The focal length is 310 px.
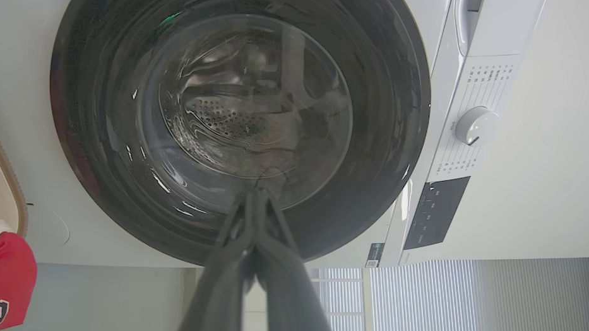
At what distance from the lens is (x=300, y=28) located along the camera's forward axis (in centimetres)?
39.1

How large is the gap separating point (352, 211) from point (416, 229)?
163 mm

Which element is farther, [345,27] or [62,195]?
[62,195]

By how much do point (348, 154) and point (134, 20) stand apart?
326mm

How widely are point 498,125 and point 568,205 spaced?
0.836 ft

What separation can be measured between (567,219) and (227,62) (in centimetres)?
67.9

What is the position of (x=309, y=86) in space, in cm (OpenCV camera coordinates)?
(1.9, -11.3, 45.0)

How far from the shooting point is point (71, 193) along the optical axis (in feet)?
1.599

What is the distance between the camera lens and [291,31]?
40.1 centimetres

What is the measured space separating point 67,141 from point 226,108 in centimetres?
22.8

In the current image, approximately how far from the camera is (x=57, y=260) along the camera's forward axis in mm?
577

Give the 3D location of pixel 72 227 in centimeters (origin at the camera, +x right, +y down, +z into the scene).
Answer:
(-40.8, 11.5, 52.8)

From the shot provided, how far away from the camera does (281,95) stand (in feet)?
1.535

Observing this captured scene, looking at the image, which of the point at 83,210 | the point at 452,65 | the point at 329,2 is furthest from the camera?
the point at 83,210

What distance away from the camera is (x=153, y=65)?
40.8 centimetres

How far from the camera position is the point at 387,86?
399mm

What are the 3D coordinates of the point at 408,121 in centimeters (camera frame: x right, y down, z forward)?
(14.8, -5.7, 42.0)

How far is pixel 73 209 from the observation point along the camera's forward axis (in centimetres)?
50.6

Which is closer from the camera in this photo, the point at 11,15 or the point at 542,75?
the point at 11,15

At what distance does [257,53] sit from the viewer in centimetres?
43.1

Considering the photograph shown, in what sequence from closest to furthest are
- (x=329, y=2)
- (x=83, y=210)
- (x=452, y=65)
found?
1. (x=329, y=2)
2. (x=452, y=65)
3. (x=83, y=210)

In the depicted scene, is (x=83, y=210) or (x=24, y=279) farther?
(x=83, y=210)

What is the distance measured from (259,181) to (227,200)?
0.217 ft
